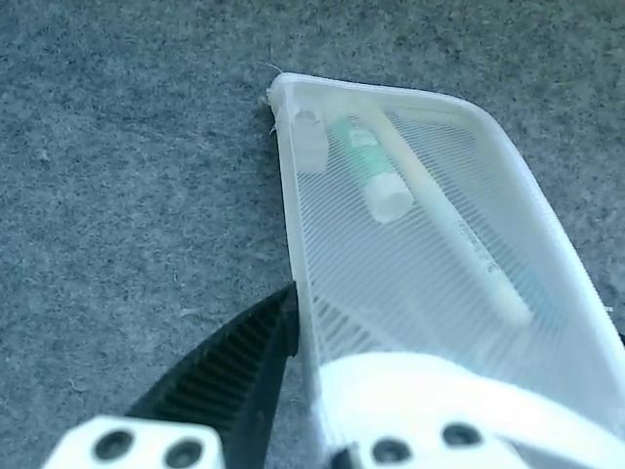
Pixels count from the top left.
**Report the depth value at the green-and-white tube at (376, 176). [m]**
approximately 0.229 m

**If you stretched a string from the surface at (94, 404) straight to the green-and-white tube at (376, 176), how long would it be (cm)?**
approximately 20.4 cm

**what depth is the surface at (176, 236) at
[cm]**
approximately 25.5 cm

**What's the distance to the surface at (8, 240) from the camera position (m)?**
approximately 0.253 m

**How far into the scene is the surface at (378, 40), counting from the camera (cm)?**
approximately 25.8 cm

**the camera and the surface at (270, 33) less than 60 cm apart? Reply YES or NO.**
YES

